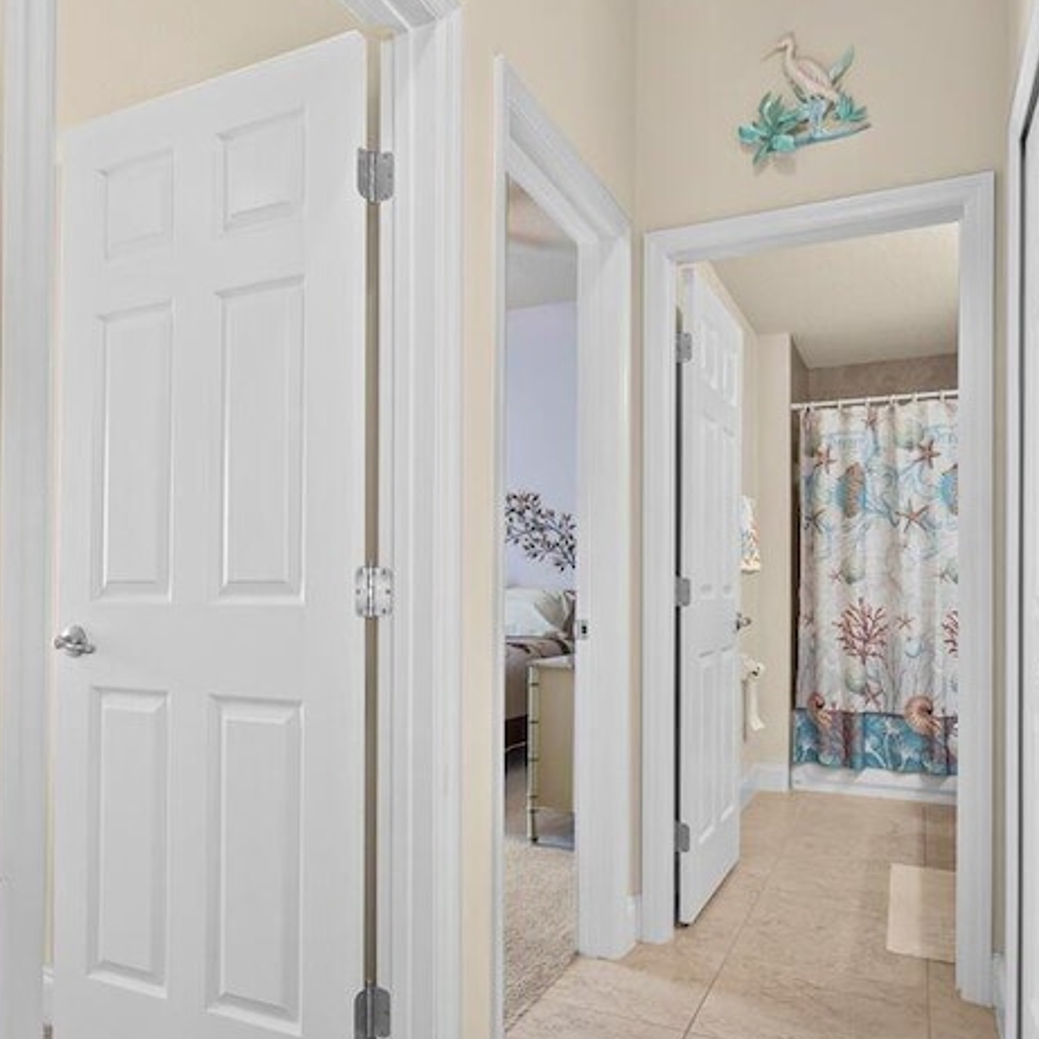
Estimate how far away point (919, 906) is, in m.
3.125
